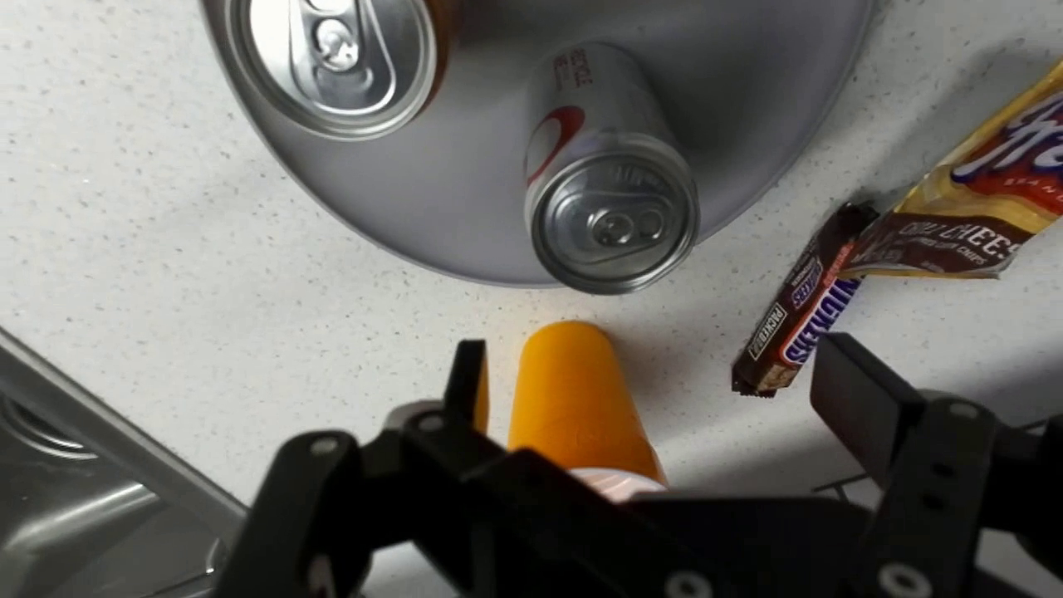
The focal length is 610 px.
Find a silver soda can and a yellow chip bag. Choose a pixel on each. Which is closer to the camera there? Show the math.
Silver soda can: at (610, 200), depth ≈ 18.3 cm
Yellow chip bag: at (983, 202), depth ≈ 27.3 cm
Depths: 18.3 < 27.3
Closer to the camera: silver soda can
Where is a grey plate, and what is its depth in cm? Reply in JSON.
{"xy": [743, 59], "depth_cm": 26.6}
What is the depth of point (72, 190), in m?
0.297
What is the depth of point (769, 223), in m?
0.321
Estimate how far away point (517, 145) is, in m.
0.285
